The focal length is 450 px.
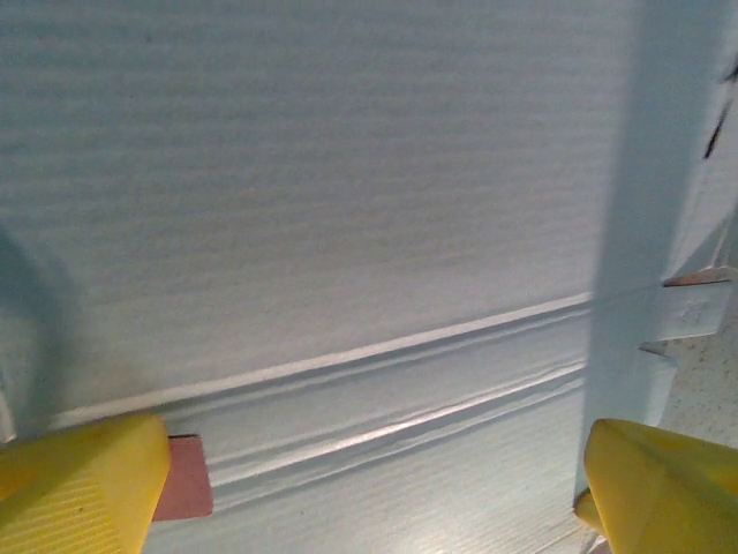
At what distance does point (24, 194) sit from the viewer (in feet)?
0.25

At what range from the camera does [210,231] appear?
0.09m

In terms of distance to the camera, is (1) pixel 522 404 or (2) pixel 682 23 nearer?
(2) pixel 682 23

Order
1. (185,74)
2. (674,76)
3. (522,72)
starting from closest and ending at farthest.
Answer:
(185,74) → (522,72) → (674,76)

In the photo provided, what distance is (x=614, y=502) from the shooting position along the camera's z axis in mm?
83

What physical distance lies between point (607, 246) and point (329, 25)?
0.369 feet

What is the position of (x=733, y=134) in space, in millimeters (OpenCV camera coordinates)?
(126, -49, 154)

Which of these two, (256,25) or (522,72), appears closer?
(256,25)

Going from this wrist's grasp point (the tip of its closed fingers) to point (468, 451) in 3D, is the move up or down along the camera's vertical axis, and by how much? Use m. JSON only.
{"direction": "down", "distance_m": 0.027}

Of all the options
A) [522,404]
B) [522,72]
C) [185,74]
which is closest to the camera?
[185,74]

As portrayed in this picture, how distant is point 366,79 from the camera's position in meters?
0.10

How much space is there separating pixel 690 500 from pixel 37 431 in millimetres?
120

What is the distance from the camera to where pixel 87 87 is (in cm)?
7.6

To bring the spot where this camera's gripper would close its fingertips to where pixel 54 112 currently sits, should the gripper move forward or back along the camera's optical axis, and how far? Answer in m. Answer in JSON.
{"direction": "back", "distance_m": 0.018}

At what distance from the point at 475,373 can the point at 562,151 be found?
7.1cm

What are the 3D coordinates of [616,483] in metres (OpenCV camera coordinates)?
(0.046, 0.038, 0.083)

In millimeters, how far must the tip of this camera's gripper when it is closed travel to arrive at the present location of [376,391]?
36

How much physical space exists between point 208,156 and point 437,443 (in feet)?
0.37

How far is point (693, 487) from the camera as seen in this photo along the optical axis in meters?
0.06

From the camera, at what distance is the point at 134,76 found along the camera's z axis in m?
0.08

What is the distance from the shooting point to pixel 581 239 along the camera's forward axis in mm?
141

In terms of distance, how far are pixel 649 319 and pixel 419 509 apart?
0.12 m

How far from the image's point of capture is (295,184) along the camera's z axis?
0.318 feet

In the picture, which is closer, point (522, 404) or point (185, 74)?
point (185, 74)

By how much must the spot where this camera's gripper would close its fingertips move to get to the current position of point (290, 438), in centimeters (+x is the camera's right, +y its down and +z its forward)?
(-2.3, 1.0, 2.9)

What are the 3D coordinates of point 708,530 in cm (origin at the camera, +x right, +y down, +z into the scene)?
(4.6, 3.4, 6.0)
